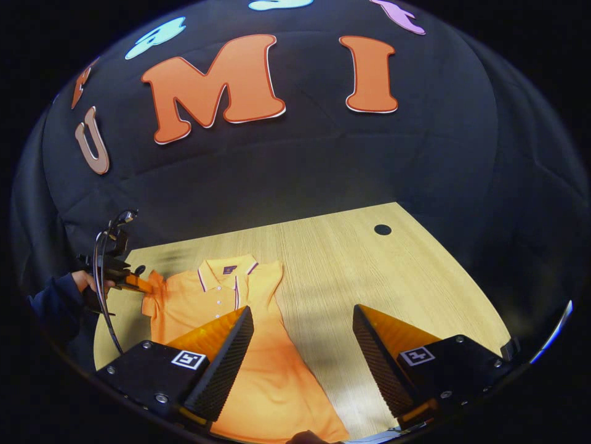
Would you say the table at (x=345, y=259) sits under 1000mm away from the camera? Answer yes or no.
yes

Camera-to-pixel (x=277, y=229) range? Tell me briefly.
Roughly 631mm.

From the camera, how far is pixel (x=221, y=209)? Answer in a sentence.
I'd estimate 580mm.

Pixel (x=191, y=347) further away than pixel (x=331, y=229)? Answer yes or no.
no

pixel (x=158, y=256) further than 800mm from cam
Answer yes or no.
no

What's the z-distance of pixel (x=229, y=251) from the camera? Tell me briefly.
Looks like 553mm.

